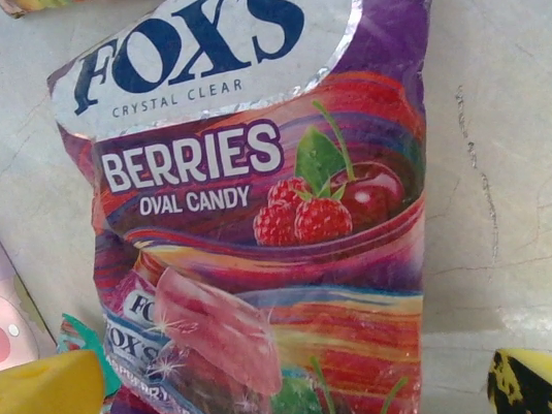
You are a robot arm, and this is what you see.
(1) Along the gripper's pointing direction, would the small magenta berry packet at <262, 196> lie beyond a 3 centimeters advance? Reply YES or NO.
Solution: NO
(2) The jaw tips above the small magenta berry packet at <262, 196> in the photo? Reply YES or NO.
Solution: NO
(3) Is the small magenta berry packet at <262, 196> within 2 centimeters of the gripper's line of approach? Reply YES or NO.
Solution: NO
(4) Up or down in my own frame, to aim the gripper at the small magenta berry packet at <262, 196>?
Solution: up
